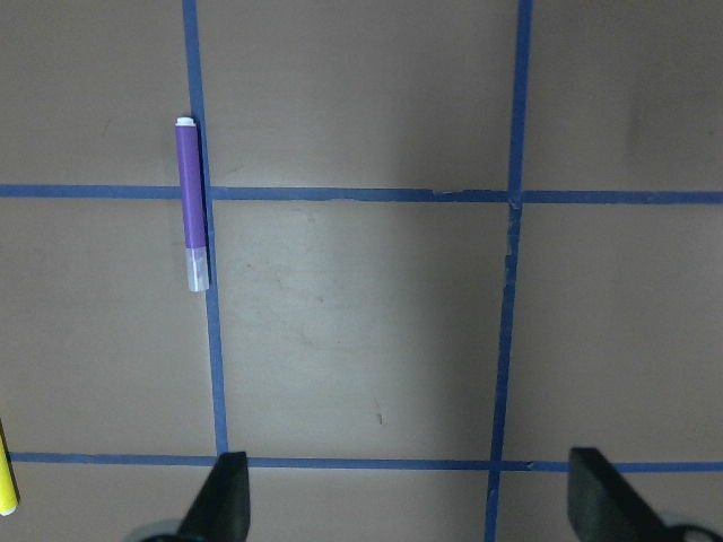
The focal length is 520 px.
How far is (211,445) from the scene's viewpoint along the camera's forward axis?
46.6cm

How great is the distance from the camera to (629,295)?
0.43 metres

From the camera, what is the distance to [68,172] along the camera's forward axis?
0.41 metres

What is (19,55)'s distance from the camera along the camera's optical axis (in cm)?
38.5

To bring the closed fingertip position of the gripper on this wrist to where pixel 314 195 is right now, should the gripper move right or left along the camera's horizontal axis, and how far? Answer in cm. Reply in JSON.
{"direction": "left", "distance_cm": 5.1}

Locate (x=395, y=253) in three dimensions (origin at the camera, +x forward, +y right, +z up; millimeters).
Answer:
(419, 25, 16)

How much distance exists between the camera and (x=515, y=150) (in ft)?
1.31

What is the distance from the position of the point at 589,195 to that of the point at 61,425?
0.49m

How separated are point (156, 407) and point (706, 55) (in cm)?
51.7

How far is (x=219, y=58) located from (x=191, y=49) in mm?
21

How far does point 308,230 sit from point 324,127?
8.1 cm

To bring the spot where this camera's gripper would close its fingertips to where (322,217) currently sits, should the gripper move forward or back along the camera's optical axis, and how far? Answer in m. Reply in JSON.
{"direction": "forward", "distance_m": 0.252}

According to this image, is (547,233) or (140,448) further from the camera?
(140,448)

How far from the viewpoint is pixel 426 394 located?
17.76 inches

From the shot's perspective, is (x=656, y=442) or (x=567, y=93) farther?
(x=656, y=442)

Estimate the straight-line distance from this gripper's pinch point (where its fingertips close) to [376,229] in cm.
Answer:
27.0

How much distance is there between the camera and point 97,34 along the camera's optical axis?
381 mm

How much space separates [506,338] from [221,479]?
1.131 ft

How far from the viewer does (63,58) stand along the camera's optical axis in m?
0.39

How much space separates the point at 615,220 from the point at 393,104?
195 mm

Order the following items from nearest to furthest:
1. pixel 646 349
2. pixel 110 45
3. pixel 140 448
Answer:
pixel 110 45 → pixel 646 349 → pixel 140 448

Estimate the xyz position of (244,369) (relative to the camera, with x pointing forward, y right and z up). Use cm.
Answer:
(44.7, -10.2, -8.3)

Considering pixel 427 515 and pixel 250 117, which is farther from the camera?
pixel 427 515

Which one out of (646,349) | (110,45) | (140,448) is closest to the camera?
(110,45)

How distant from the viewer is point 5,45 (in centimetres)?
38.3

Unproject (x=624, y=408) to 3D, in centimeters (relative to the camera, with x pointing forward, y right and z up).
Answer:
(45.2, 22.4, -11.7)

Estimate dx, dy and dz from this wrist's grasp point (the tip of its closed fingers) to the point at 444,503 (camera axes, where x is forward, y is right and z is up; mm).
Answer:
(319, 61, -153)
